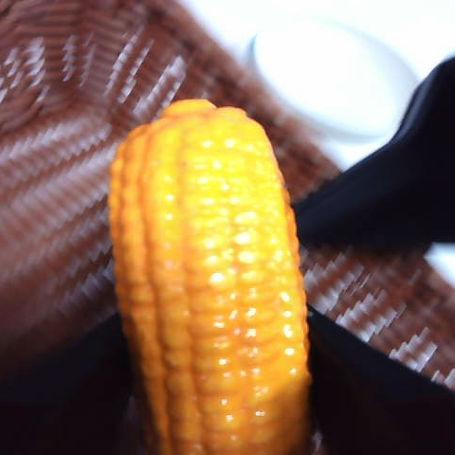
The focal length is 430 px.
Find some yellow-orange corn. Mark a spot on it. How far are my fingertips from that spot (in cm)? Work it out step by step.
Where the fingertips would meet: at (217, 315), depth ≈ 13.3 cm
Yellow-orange corn: at (211, 296), depth ≈ 9.4 cm
Ahead = object depth - fingertip depth = 9.4 - 13.3 = -3.9 cm
Right of the fingertips ≈ -0.1 cm
Down from the fingertips ≈ -1.2 cm
Distance = sqrt(ahead^2 + right^2 + down^2) = sqrt((-3.9)^2 + (-0.1)^2 + (-1.2)^2) = 4.1 cm
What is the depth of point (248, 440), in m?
0.10
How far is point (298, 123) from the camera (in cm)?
21.3
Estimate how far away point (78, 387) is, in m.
0.09
